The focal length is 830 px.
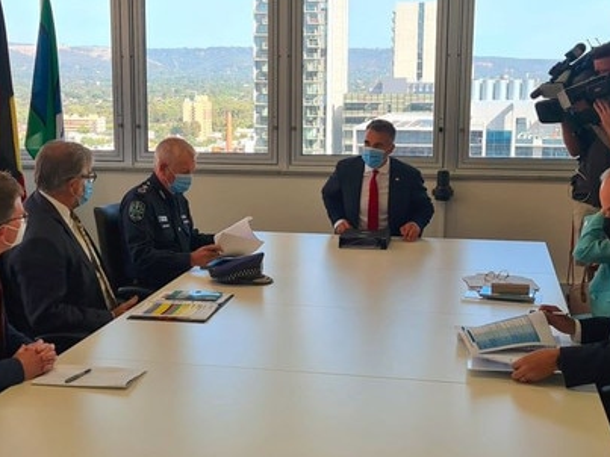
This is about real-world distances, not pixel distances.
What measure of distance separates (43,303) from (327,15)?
3874mm

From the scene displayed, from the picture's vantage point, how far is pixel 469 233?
5.84 m

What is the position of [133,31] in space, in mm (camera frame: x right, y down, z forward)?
(-1280, -1479, 6090)

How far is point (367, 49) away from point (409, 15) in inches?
14.5

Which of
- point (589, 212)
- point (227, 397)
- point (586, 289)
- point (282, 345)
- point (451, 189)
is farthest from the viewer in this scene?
point (451, 189)

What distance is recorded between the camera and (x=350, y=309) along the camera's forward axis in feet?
9.41

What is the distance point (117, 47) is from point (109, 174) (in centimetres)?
96

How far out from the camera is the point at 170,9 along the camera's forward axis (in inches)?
240

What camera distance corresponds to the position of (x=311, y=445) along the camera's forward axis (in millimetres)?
1754

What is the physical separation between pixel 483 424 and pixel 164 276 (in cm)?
197

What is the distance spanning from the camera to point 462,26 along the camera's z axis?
575 centimetres

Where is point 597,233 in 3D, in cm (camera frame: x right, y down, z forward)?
(103, 2, 301)

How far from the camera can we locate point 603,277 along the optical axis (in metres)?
3.16

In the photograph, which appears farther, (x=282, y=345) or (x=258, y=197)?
(x=258, y=197)

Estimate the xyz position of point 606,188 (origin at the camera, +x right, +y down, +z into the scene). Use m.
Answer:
(0.87, -0.12, 2.45)

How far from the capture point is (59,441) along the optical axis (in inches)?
68.2

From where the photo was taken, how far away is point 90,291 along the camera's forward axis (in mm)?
2850

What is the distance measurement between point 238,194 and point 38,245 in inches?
138

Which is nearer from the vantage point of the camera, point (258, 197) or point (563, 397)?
point (563, 397)

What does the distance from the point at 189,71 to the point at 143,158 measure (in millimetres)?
747

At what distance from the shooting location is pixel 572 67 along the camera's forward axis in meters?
4.48

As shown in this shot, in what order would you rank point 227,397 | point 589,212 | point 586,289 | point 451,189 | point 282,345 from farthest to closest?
1. point 451,189
2. point 589,212
3. point 586,289
4. point 282,345
5. point 227,397

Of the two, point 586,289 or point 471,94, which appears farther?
point 471,94
